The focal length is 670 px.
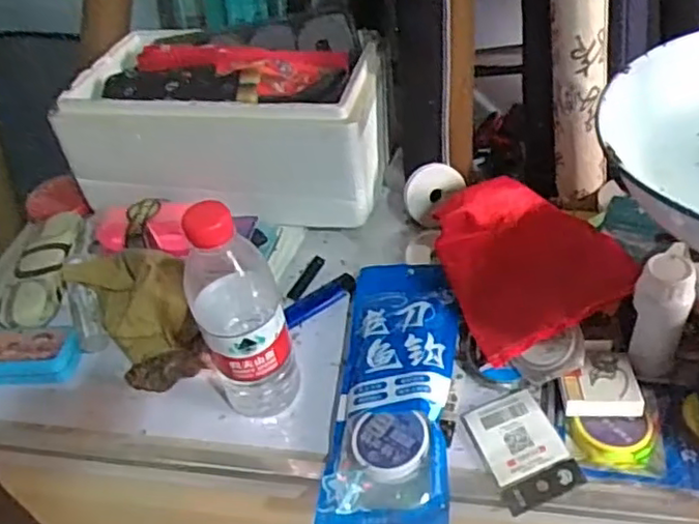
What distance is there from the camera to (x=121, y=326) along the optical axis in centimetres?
64.0

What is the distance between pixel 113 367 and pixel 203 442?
0.126m

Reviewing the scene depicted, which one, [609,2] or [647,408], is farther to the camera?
[609,2]

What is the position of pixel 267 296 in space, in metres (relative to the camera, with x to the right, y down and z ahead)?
(-0.060, 0.026, 0.498)

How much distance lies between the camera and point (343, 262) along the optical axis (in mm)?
690

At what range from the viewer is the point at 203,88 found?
0.680m

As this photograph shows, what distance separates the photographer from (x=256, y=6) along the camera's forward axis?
2.933 feet

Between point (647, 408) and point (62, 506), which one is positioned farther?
point (62, 506)

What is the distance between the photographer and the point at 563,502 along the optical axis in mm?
488

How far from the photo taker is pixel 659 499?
471mm

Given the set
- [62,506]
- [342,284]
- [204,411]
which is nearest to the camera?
[204,411]

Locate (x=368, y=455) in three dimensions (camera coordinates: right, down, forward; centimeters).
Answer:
(1.4, 14.6, 50.5)

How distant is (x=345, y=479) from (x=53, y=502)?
42.4cm

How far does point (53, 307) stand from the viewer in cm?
67.8

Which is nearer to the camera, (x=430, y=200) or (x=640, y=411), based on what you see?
(x=640, y=411)

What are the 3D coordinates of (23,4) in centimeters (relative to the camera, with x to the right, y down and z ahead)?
(-57.1, -45.1, 120.3)

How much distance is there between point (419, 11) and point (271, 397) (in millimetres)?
388

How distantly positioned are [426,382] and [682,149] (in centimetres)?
25.8

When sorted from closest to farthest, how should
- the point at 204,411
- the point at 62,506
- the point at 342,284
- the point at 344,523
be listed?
the point at 344,523
the point at 204,411
the point at 342,284
the point at 62,506

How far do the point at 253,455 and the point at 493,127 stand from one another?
18.33 inches

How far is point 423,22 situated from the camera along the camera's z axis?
0.646 metres

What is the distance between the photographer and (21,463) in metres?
0.705

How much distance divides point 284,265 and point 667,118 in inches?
15.20
